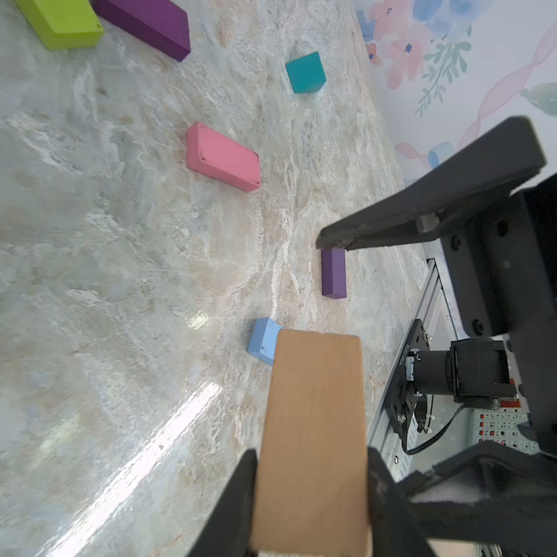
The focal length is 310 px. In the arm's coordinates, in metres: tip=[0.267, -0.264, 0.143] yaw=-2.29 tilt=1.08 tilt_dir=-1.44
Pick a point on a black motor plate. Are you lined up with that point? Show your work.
Black motor plate: at (406, 358)
Where the gripper would land if lowered vertically: (310, 459)
Gap right in the picture: about 0.403 m
Gap up in the picture: about 0.043 m
Picture right, in the arm's axes = (cos(yaw), sin(yaw)) = (cos(-2.29), sin(-2.29)) = (-0.659, -0.752)
Picture up, in the arm's axes = (-sin(yaw), cos(yaw)) = (0.752, -0.659)
Move = gap right * picture right + gap up * picture up = 0.403 * (-0.659, -0.752) + 0.043 * (0.752, -0.659) = (-0.233, -0.331) m
Target = tip + move = (0.267, -0.264) + (-0.233, -0.331) = (0.034, -0.595) m
Length of the move = sqrt((-0.233)^2 + (-0.331)^2) = 0.405 m
Lined up (within 0.02 m)? 0.405 >= 0.02, so no
